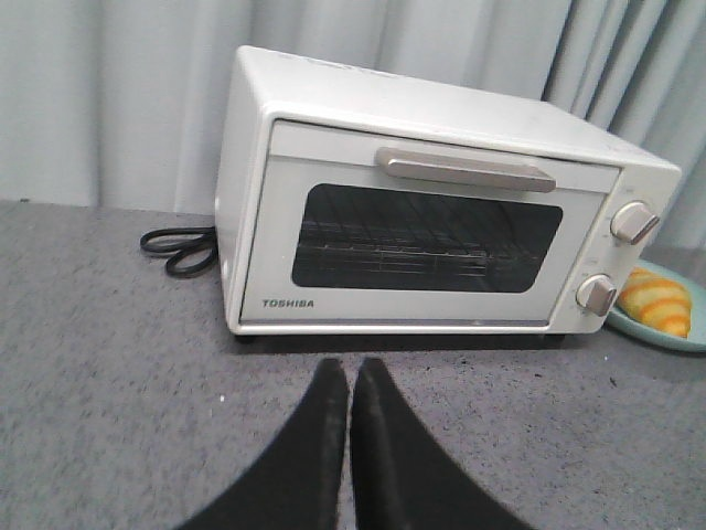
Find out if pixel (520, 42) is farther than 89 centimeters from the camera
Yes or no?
no
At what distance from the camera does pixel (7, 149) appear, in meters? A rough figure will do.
0.54
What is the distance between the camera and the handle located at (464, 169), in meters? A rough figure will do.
0.38
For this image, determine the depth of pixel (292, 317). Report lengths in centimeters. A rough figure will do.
42
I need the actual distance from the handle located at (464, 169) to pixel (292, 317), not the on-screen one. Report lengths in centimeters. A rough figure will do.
17
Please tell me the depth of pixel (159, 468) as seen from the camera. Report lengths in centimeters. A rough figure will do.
33
